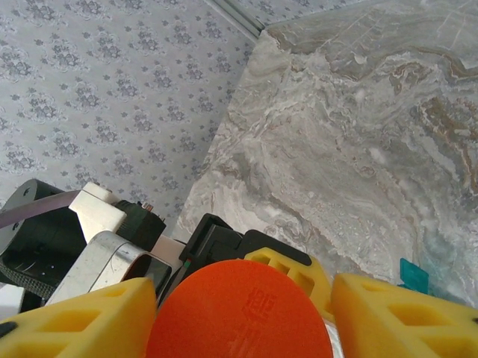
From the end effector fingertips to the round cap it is 1.6cm.
